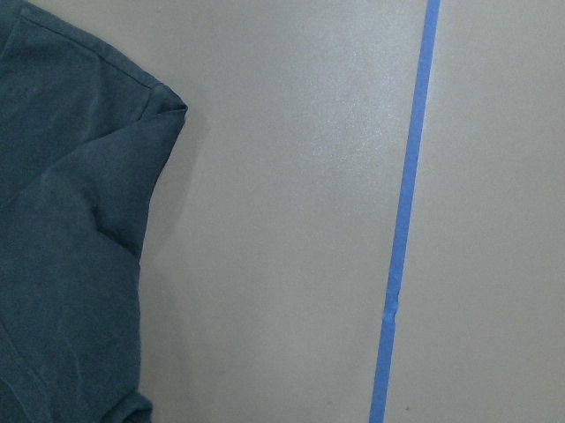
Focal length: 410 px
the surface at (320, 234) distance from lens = 302 mm
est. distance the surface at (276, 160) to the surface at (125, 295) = 142 mm
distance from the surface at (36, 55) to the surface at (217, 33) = 140 mm
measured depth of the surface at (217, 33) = 323 mm
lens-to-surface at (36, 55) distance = 313 mm
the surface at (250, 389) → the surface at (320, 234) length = 120 mm
